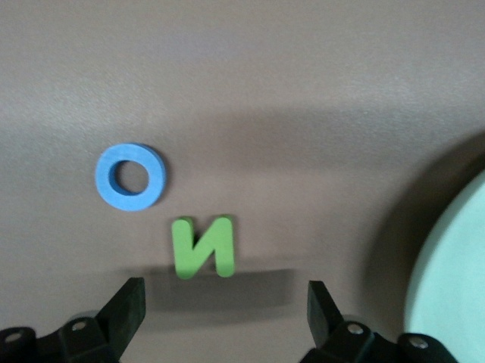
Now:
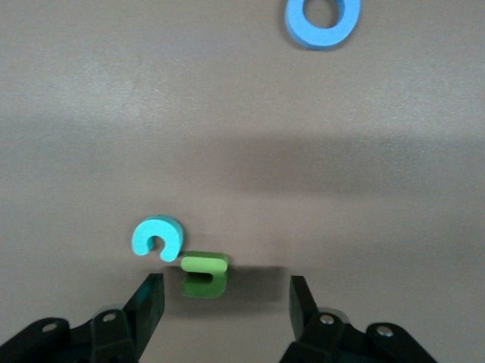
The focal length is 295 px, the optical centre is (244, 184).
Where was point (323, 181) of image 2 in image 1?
[167, 317]
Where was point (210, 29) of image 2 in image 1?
[31, 200]
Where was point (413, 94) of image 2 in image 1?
[234, 234]
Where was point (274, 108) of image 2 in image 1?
[107, 260]
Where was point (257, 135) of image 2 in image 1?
[96, 285]
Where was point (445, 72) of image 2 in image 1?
[261, 212]
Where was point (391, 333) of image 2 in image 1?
on the gripper
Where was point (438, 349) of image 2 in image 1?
out of view
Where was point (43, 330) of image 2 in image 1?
on the gripper
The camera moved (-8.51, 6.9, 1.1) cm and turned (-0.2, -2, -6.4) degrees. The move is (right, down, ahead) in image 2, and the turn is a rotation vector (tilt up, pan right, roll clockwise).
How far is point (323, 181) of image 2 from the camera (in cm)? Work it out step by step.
Same point in image 1: (167, 317)
Lens distortion: small
With the camera's turn undone = (167, 317) rotated by (0.2, 2, 6.4) degrees = (164, 306)
Disparity in x = 164 - 323 = -159 px
Pixels from centre = 164 - 244 = -80 px
Depth = (focal length * move right - pixels from centre * move ahead) / disparity = (295 * (-8.51) - (-80) * 1.1) / (-159) = (-2510.45 - (-88)) / (-159) = -2422.45 / (-159) = 15.2 cm
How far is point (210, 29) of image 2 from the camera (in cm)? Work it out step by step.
Same point in image 1: (31, 200)
Lens distortion: small
With the camera's turn undone = (31, 200) rotated by (0.2, 2, 6.4) degrees = (46, 176)
Disparity in x = 46 - 210 = -164 px
Pixels from centre = 46 - 244 = -198 px
Depth = (focal length * move right - pixels from centre * move ahead) / disparity = (295 * (-8.51) - (-198) * 1.1) / (-164) = (-2510.45 - (-217.8)) / (-164) = -2292.65 / (-164) = 14.0 cm
